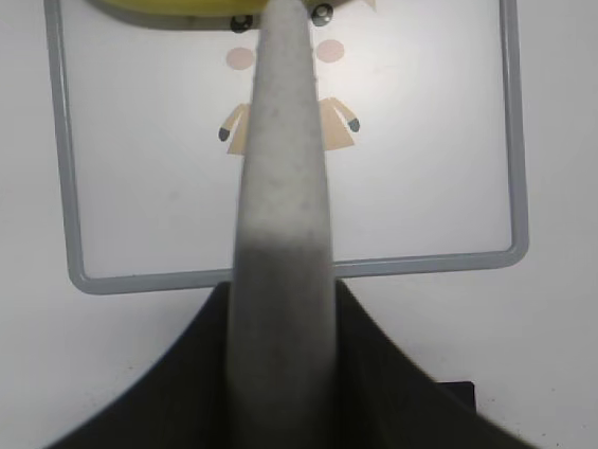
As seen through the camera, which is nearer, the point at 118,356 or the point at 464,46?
the point at 464,46

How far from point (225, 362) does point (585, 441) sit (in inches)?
9.51

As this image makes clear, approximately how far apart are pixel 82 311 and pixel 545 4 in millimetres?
266

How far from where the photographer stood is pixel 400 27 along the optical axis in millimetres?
240

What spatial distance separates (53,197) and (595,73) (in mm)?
265

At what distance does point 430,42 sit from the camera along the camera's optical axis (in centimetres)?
24.0

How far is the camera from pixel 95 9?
246 mm

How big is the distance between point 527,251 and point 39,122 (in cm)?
24.3

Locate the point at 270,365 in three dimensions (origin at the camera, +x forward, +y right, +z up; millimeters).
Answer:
(74, -4, -20)

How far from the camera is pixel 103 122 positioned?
0.250 m

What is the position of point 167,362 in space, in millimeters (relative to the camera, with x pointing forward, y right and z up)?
(84, -21, -22)

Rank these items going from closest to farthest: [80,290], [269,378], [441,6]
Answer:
[269,378], [441,6], [80,290]

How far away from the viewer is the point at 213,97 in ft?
0.807

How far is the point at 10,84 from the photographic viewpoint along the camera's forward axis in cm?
25.4

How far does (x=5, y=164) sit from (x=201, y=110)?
0.103 meters

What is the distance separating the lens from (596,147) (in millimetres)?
245

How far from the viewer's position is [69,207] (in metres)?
0.254

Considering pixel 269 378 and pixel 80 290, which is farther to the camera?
pixel 80 290

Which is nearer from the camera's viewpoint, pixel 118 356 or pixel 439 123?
pixel 439 123

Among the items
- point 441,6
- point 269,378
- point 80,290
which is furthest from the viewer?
point 80,290

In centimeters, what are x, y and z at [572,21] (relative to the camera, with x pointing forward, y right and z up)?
(24.1, 12.5, 9.3)

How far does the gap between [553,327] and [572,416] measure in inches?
1.76

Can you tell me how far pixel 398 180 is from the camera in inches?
9.66
